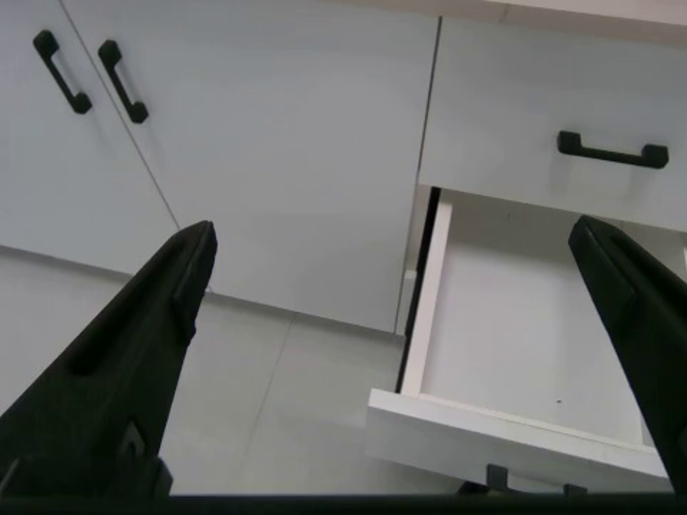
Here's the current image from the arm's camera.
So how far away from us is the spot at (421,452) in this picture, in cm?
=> 52.6 centimeters
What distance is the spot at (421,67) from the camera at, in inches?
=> 17.9 inches
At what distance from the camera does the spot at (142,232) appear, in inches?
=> 33.6 inches
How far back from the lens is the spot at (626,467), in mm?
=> 398 millimeters
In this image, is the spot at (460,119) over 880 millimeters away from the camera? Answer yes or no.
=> no
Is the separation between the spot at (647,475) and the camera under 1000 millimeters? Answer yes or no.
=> yes
